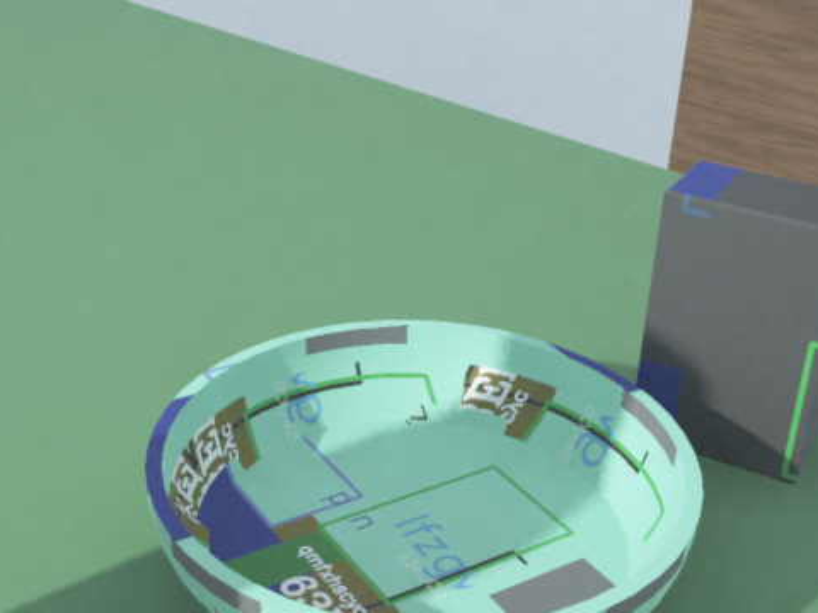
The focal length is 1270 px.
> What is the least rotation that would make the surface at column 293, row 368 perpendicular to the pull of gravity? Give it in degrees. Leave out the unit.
79
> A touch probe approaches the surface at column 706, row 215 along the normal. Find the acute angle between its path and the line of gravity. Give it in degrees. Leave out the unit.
90
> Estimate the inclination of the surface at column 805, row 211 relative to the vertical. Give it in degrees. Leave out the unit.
90
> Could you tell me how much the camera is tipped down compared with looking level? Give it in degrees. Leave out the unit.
27
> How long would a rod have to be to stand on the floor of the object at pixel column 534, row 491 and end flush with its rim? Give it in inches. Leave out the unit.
0.8
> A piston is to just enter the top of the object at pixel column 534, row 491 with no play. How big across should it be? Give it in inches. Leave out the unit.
4.2
